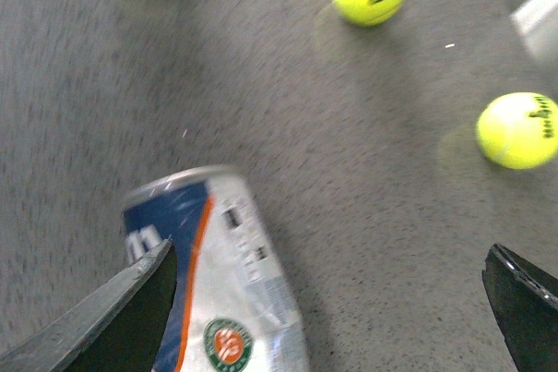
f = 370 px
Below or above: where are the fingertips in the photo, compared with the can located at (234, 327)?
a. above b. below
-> a.
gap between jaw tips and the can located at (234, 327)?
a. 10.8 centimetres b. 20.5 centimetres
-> a.
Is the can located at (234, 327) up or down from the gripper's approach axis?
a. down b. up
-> a.
